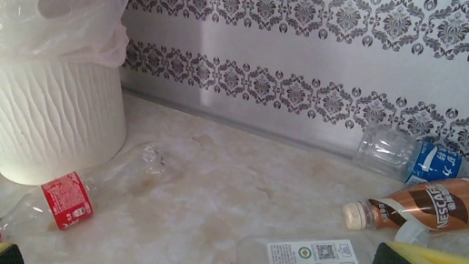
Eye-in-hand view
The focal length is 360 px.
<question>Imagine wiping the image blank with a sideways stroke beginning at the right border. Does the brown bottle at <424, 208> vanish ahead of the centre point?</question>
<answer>yes</answer>
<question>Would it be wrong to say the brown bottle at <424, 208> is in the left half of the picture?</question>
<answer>yes</answer>
